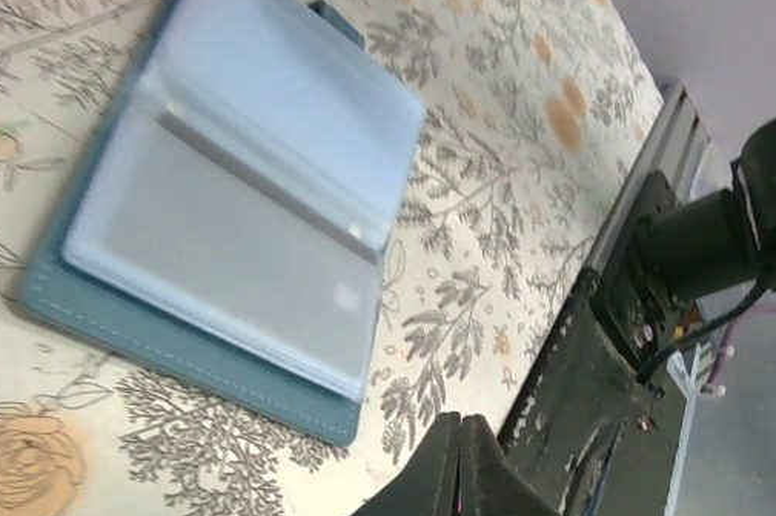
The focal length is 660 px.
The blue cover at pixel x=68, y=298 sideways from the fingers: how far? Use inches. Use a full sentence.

I need to move sideways to line up with the blue cover at pixel x=68, y=298, and the move is 3.7 inches to the left.

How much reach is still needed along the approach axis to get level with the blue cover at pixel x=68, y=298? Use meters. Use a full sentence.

Depth-wise, along the approach, the blue cover at pixel x=68, y=298 lies in front of the fingers by 0.028 meters.

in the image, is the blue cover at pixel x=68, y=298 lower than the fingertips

No.

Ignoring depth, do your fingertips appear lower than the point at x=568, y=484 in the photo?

No.

